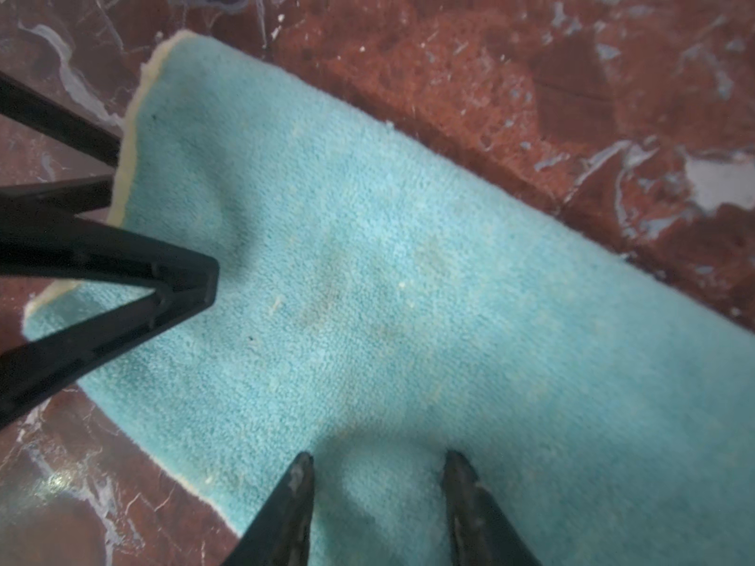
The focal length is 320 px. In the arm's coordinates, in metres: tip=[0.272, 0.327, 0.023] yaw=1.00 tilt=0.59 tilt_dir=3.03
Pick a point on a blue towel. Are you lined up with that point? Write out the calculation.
Blue towel: at (420, 321)
Spot straight below the gripper: (371, 467)
Gap right in the image ≈ 0.015 m
Gap up in the image ≈ 0.040 m
Image right, in the arm's axes = (cos(yaw), sin(yaw)) = (cos(1.00), sin(1.00)) = (0.540, 0.841)
Image up, in the arm's axes = (-sin(yaw), cos(yaw)) = (-0.841, 0.540)
Move = gap right · image right + gap up · image up = 0.015 · (0.540, 0.841) + 0.040 · (-0.841, 0.540) = (-0.026, 0.034) m
Target = tip + move = (0.272, 0.327) + (-0.026, 0.034) = (0.246, 0.361) m
Length of the move = √((-0.026)² + 0.034²) = 0.043 m
Lined up (within 0.02 m)? 0.043 ≥ 0.02, so no
